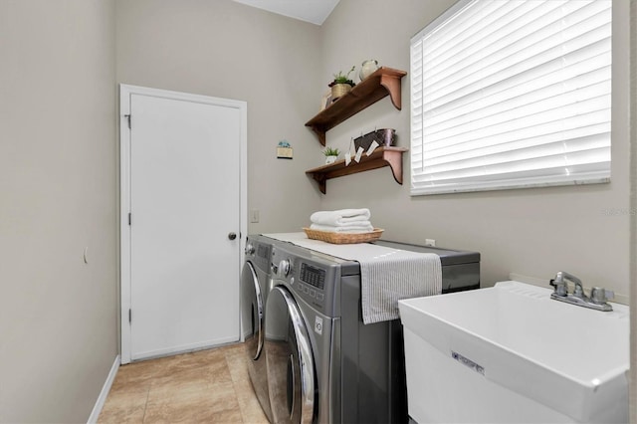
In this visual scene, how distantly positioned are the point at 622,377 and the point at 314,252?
0.92 metres

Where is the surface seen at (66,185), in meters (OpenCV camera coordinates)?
(-1.04, -0.11, 1.24)

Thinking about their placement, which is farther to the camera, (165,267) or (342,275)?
(165,267)

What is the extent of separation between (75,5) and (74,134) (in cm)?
59

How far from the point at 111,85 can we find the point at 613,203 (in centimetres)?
279

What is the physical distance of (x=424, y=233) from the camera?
1.68 metres

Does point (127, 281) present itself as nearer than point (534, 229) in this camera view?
No

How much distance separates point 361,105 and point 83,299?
6.75ft

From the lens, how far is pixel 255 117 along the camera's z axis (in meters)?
2.71

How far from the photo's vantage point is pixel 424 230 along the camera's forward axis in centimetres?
168

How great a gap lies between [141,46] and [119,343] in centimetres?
228

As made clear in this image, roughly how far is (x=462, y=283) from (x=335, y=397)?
64 centimetres

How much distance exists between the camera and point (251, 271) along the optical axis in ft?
5.75

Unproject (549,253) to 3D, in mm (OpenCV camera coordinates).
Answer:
(835, 149, 1081)

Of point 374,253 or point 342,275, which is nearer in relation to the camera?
point 342,275

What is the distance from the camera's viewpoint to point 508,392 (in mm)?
578

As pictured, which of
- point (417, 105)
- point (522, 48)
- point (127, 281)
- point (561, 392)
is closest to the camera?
point (561, 392)

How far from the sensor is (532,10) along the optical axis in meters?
1.13

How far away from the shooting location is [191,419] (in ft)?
5.38

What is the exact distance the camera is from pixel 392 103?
73.5 inches

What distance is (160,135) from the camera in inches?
92.7

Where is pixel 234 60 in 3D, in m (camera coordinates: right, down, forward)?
(-0.74, -1.34, 2.65)

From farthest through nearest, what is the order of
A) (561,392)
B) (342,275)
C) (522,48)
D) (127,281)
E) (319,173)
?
(319,173) > (127,281) > (522,48) > (342,275) > (561,392)
